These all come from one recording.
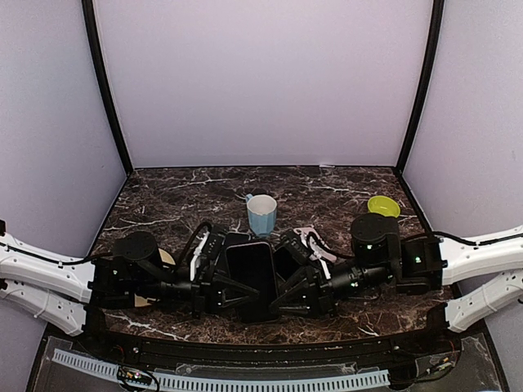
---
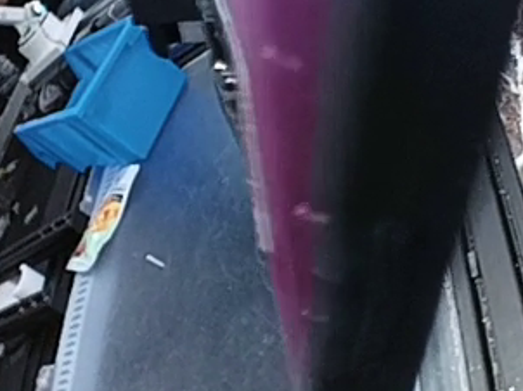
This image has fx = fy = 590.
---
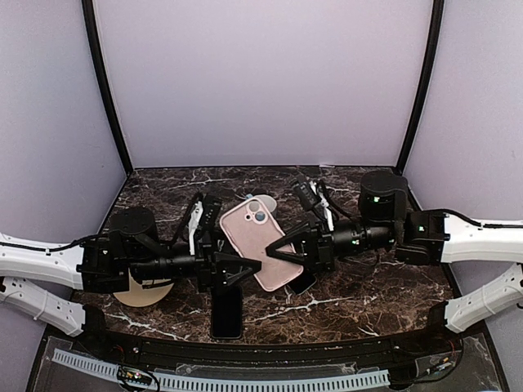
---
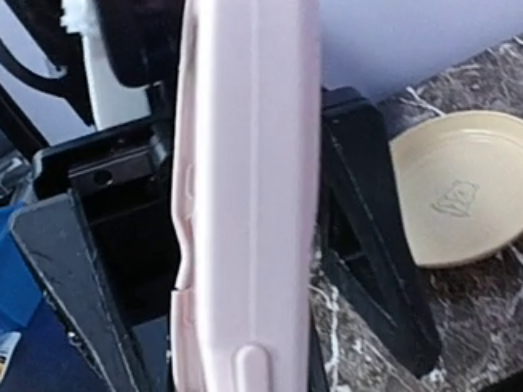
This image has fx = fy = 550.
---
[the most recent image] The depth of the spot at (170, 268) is 0.184 m.
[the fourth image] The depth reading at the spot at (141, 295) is 0.184 m.
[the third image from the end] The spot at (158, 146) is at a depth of 0.706 m.
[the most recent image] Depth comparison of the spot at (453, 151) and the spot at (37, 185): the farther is the spot at (453, 151).
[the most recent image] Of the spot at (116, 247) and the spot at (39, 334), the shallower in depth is the spot at (116, 247).
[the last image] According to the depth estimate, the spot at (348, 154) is 0.150 m from the camera.
